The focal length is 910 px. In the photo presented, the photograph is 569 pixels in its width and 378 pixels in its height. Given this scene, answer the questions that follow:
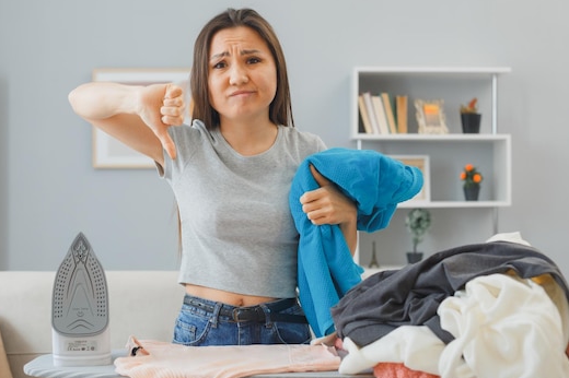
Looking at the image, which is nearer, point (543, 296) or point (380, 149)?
point (543, 296)

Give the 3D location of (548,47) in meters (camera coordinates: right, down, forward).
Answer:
(1.44, -0.77, 4.96)

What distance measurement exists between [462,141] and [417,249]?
634mm

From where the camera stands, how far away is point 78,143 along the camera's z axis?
16.1ft

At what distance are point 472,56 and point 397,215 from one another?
3.14ft

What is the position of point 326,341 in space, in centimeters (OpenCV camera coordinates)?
(8, 29, 170)

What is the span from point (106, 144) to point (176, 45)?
0.65 meters

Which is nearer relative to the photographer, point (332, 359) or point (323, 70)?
point (332, 359)

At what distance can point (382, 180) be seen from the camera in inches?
71.8

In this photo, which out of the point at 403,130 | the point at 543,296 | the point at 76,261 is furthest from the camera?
the point at 403,130

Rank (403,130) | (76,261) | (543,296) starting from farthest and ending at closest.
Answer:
(403,130), (76,261), (543,296)

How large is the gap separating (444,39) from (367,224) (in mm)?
3230

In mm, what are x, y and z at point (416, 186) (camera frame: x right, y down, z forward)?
(275, -6, 1898)

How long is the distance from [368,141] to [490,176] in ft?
2.29

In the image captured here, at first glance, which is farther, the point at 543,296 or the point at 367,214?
the point at 367,214

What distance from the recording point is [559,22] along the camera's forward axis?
496 centimetres

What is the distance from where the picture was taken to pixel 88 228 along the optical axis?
489 centimetres

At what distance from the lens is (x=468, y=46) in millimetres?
4936

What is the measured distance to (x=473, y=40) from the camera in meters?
4.93

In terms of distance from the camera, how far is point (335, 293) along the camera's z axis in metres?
1.74

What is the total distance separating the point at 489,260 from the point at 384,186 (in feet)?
1.34

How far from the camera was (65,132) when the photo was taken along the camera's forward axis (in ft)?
16.1

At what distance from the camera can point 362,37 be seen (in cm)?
491
